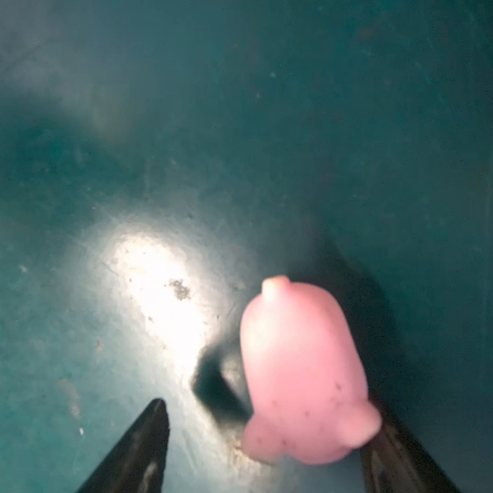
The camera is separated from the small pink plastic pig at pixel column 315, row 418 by 0.080m.
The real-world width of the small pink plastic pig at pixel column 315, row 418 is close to 0.032m.
